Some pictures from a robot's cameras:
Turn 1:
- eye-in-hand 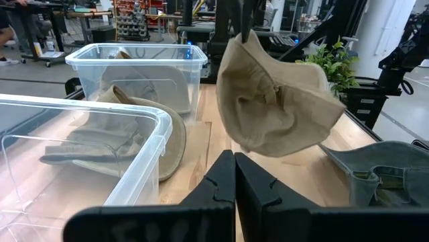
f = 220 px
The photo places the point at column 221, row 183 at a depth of seven centimetres.
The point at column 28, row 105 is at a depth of twenty-two centimetres.
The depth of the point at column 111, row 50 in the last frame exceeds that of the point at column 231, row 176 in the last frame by forty-two centimetres.
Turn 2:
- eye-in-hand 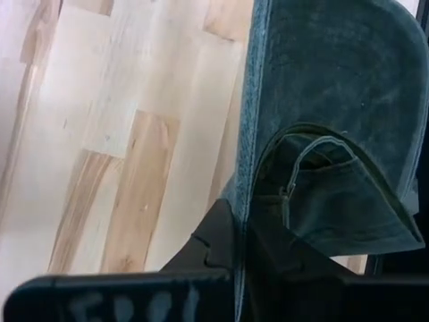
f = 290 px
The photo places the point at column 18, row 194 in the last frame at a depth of twenty-eight centimetres.
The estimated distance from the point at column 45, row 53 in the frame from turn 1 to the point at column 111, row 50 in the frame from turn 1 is four hundred thirty-three centimetres.
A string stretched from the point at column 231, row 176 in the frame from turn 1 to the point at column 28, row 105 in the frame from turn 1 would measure twenty-five centimetres.
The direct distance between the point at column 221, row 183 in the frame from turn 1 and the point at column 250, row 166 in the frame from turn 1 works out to two centimetres.
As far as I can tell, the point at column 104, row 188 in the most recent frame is thirty centimetres from the camera.
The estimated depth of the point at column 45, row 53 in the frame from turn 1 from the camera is three hundred seventy-one centimetres.
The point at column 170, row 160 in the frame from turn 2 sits thirty-two centimetres from the camera.
